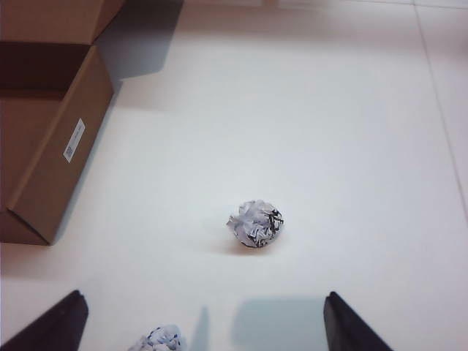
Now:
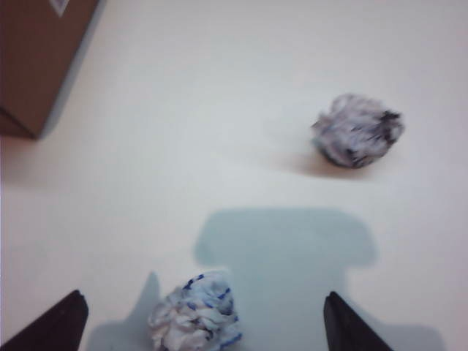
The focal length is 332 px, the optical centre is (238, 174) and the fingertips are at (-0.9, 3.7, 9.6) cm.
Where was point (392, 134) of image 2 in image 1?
[275, 225]
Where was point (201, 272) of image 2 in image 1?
[158, 326]
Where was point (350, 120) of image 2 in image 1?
[253, 217]
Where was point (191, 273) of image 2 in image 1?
[152, 327]
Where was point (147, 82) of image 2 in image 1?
[124, 201]
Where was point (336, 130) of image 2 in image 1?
[243, 224]
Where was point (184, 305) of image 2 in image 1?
[146, 344]
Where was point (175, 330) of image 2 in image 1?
out of view
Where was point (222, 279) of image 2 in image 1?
[172, 328]
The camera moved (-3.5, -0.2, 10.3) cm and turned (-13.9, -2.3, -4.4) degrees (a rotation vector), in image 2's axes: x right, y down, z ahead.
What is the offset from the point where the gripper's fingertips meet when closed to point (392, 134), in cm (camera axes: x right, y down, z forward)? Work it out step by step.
Match in image 1: (275, 225)
Lens distortion: small
With the camera's turn undone = (275, 225) rotated by (13.9, 2.3, 4.4) degrees = (287, 147)
Parallax in x = 287 - 392 = -105 px
Pixels from centre = 287 - 238 = 49 px
Depth = (focal length · move right - pixels from centre · move ahead) / parallax = (332 · (-3.5) - 49 · 10.3) / (-105) = (-1162 - 504.7) / (-105) = -1666.7 / (-105) = 15.9 cm
Right of the camera = (x - centre x) · depth / focal length = (392 - 238) · 15.9 / 332 = 7.4 cm
Down from the camera = (y - centre y) · depth / focal length = (134 - 174) · 15.9 / 332 = -1.9 cm
From the fingertips = (right, down, depth) - fingertips = (7.4, -1.9, 15.9) - (-0.9, 3.7, 9.6) = (8.3, -5.6, 6.3) cm
Between the fingers? no
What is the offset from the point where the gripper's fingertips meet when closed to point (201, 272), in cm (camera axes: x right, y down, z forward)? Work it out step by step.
Match in image 1: (158, 326)
Lens distortion: small
With the camera's turn undone = (158, 326) rotated by (13.9, 2.3, 4.4) degrees = (170, 231)
Parallax in y = 231 - 272 = -41 px
Pixels from centre = 231 - 174 = 57 px
Depth = (focal length · move down - pixels from centre · move ahead) / parallax = (332 · (-0.2) - 57 · 10.3) / (-41) = (-66.4 - 587.1) / (-41) = -653.5 / (-41) = 15.9 cm
Right of the camera = (x - centre x) · depth / focal length = (201 - 238) · 15.9 / 332 = -1.8 cm
Down from the camera = (y - centre y) · depth / focal length = (272 - 174) · 15.9 / 332 = 4.7 cm
From the fingertips = (right, down, depth) - fingertips = (-1.8, 4.7, 15.9) - (-0.9, 3.7, 9.6) = (-0.9, 1.0, 6.3) cm
Between the fingers? no
